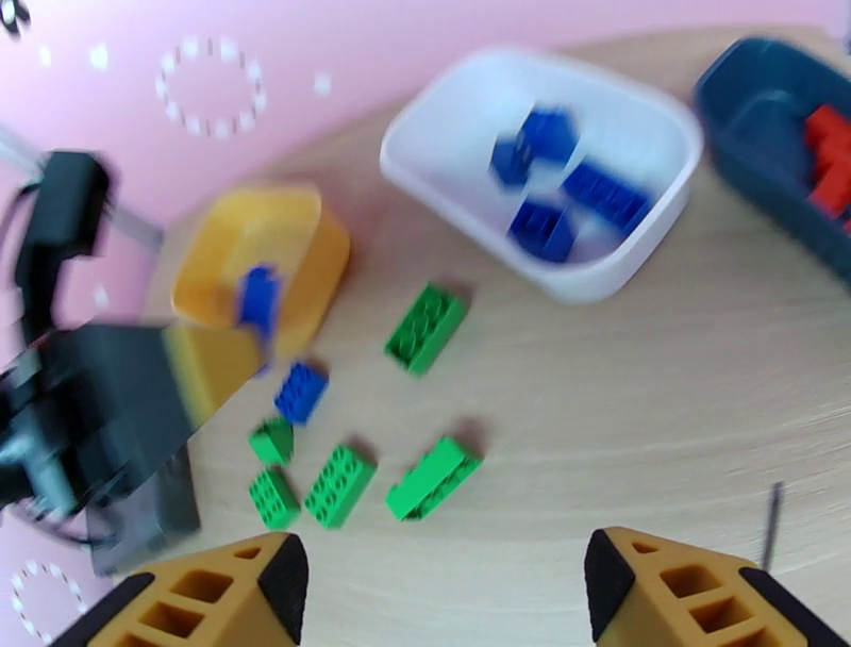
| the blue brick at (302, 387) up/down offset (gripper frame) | Down 0.125 metres |
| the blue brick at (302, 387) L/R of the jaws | Left |
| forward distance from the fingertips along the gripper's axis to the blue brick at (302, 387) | 0.253 metres |
